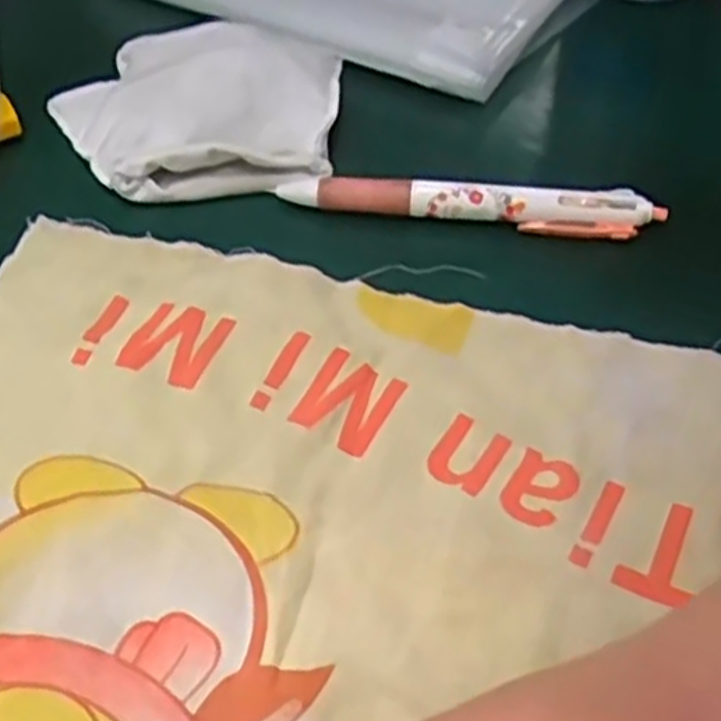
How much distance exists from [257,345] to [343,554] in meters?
0.085

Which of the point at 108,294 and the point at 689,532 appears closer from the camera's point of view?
the point at 689,532

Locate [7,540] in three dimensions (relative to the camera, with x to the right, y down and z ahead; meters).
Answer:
(-0.101, 0.051, 0.266)

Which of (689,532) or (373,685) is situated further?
(689,532)

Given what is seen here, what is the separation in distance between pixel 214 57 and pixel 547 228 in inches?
6.06

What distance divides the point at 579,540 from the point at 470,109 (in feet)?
0.714

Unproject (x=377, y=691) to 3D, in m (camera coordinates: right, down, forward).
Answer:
(0.004, 0.084, 0.238)

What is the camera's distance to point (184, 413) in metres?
0.298

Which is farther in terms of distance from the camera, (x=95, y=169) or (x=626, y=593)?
(x=95, y=169)

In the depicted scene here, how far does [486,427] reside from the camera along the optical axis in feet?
0.975

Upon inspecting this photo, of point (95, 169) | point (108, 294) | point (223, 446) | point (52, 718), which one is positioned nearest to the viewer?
point (52, 718)

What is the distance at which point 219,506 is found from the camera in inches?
10.79

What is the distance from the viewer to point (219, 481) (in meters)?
0.280

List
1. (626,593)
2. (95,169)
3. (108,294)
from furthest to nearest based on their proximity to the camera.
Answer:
(95,169) → (108,294) → (626,593)

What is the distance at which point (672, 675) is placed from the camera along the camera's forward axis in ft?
0.592

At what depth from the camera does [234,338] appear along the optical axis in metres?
0.320

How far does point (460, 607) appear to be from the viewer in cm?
25.7

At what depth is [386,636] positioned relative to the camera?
25.0 cm

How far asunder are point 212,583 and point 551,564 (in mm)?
94

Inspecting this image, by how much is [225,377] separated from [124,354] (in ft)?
0.113

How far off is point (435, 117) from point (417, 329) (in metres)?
0.138

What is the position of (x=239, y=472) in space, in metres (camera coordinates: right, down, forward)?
(-0.037, 0.034, 0.283)

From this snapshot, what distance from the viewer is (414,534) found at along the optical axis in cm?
27.0
